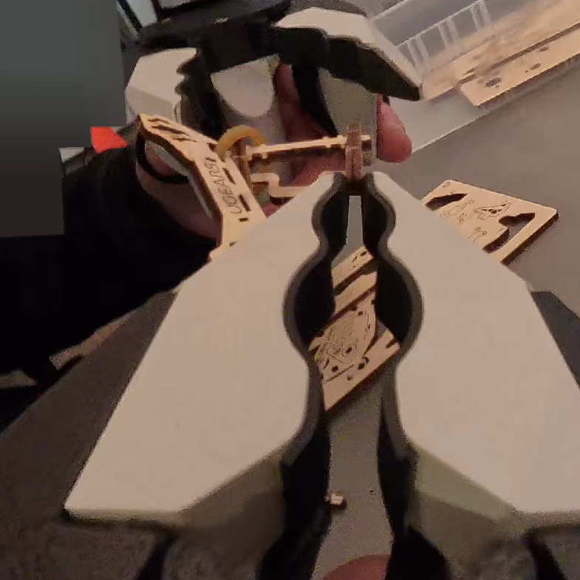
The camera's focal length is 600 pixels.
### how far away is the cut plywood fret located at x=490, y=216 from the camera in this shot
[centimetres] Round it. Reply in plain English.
The cut plywood fret located at x=490, y=216 is at a depth of 31 centimetres.

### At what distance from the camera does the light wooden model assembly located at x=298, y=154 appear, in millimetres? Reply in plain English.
The camera is separated from the light wooden model assembly located at x=298, y=154 by 159 millimetres.

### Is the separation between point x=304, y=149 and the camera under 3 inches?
No

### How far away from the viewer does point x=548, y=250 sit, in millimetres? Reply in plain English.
Relative to the camera, point x=548, y=250 sits at a depth of 271 millimetres.

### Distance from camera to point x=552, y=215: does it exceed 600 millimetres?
No

